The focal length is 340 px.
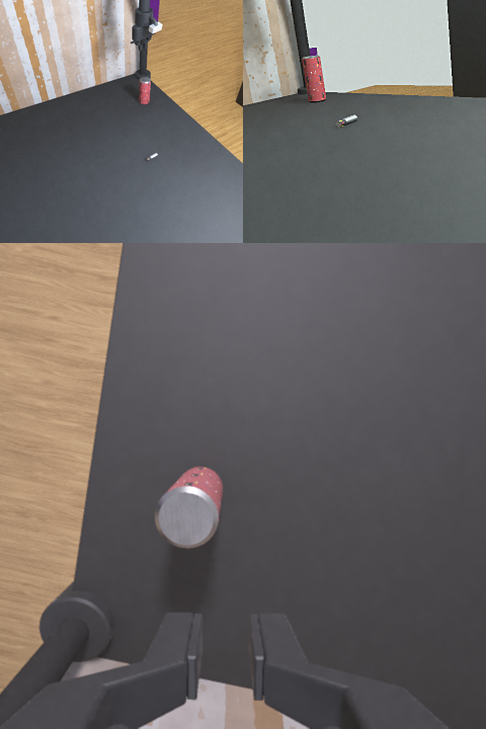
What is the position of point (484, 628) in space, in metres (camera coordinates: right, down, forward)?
(0.306, 0.181, 0.455)

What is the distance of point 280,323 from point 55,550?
115.0cm

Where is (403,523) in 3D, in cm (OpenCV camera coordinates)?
(19.3, 4.6, 42.7)

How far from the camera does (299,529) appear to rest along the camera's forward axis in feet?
1.392

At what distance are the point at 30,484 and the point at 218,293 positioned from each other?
1063 mm

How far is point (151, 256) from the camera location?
36.4 centimetres

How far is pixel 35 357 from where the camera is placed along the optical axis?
1071 millimetres

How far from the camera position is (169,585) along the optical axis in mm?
433

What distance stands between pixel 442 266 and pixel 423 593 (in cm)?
37.4

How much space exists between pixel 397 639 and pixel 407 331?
1.225 ft

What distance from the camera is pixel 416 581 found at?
441 millimetres

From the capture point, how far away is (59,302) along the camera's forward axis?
1044 mm

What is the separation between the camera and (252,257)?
0.368 meters

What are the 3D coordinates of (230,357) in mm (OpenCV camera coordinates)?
(-15, -145, 385)

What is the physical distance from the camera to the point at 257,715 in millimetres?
424

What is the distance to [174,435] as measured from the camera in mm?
399

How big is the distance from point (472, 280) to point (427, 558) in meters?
0.314

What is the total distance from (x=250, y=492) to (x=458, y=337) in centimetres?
28.4
